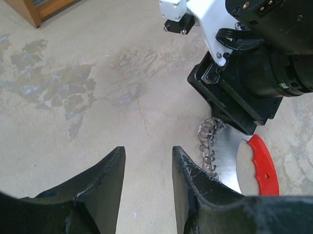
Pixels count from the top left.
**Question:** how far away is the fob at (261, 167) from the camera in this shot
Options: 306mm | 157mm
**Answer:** 306mm

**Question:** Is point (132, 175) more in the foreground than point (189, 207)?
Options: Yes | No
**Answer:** No

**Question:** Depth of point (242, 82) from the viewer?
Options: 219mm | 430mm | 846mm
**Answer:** 219mm

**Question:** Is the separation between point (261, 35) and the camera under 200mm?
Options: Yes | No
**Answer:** Yes

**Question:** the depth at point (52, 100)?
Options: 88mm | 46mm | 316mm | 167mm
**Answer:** 316mm

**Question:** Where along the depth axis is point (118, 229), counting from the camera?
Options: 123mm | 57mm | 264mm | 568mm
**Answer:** 264mm

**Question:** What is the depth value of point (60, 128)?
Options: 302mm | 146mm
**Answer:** 302mm

